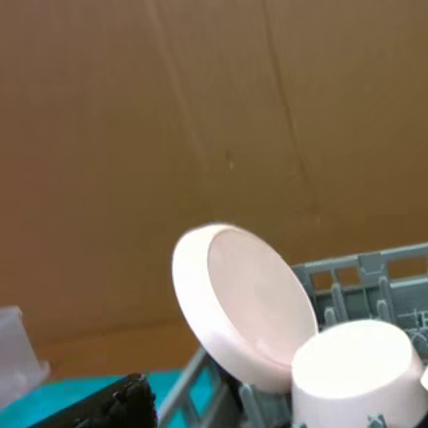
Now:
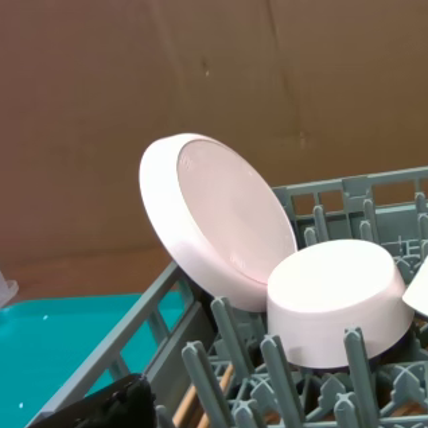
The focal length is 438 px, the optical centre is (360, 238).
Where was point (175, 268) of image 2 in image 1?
[204, 355]
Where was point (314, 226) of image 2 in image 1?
[332, 304]
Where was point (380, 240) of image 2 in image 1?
[396, 313]
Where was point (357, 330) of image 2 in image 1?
[379, 417]
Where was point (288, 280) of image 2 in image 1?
[312, 367]
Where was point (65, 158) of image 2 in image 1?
[97, 242]
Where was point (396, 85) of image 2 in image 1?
[404, 165]
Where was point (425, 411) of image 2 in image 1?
out of view
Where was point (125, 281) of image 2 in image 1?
[152, 359]
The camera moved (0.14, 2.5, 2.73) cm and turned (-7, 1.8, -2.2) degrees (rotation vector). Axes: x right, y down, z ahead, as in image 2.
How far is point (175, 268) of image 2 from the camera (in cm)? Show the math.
Same point in image 1: (204, 355)
Lens distortion: small
Without the rotation = (204, 355) rotated by (7, -1.8, 2.2) degrees = (189, 294)
Disparity in y = 294 - 268 = 26 px
Pixels from centre = 294 - 238 = 56 px
Depth = (focal length * move down - pixels from centre * move ahead) / disparity = (438 * 2.5 - 56 * 2.73) / 26 = (1095 - 152.88) / 26 = 942.12 / 26 = 36.2 cm
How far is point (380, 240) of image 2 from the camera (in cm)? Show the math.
Same point in image 1: (396, 313)
Lens distortion: small
Without the rotation = (396, 313) rotated by (7, -1.8, 2.2) degrees = (380, 260)
Disparity in y = 260 - 240 = 20 px
Pixels from centre = 260 - 238 = 22 px
Depth = (focal length * move down - pixels from centre * move ahead) / disparity = (438 * 2.5 - 22 * 2.73) / 20 = (1095 - 60.06) / 20 = 1034.94 / 20 = 51.7 cm
